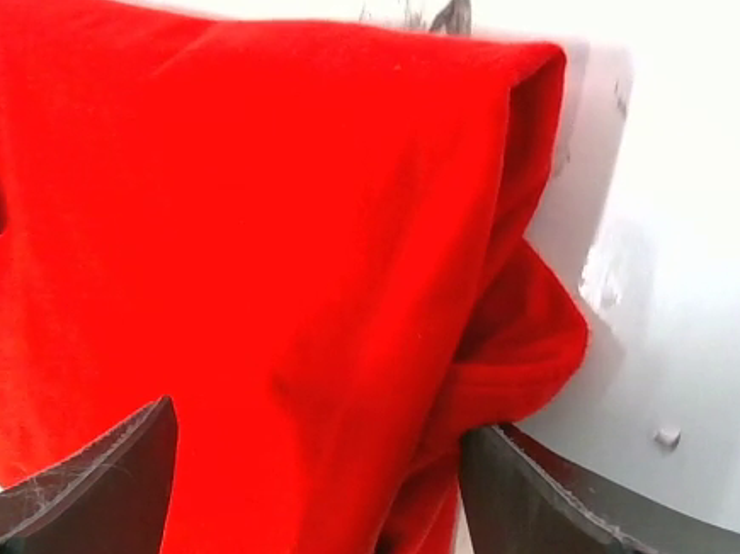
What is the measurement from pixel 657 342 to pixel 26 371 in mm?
226

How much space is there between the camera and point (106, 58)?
0.682 ft

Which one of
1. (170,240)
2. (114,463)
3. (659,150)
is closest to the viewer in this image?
(114,463)

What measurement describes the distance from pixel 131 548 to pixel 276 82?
0.108m

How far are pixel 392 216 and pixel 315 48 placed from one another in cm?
4.6

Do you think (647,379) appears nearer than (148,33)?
Yes

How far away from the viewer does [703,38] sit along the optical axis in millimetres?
123

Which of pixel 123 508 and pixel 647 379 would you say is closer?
pixel 123 508

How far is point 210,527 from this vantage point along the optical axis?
0.181 m

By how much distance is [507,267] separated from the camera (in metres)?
0.136

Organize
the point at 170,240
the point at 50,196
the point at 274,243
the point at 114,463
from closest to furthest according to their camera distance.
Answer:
1. the point at 114,463
2. the point at 274,243
3. the point at 170,240
4. the point at 50,196

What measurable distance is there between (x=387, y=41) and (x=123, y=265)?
0.113 metres

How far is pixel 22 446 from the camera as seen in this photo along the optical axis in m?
0.255

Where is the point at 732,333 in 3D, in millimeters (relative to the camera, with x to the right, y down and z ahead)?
(64, 10, 121)

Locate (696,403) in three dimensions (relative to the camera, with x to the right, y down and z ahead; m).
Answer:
(0.060, 0.023, 0.124)

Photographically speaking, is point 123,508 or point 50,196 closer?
point 123,508

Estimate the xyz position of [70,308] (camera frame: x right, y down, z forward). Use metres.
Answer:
(-0.106, 0.011, 0.228)

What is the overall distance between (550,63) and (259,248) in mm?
80

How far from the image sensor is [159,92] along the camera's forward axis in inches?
7.50

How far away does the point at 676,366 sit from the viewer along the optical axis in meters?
0.126

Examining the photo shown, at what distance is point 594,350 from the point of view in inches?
5.34

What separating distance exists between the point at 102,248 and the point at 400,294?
0.122m

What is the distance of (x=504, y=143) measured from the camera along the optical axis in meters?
0.123
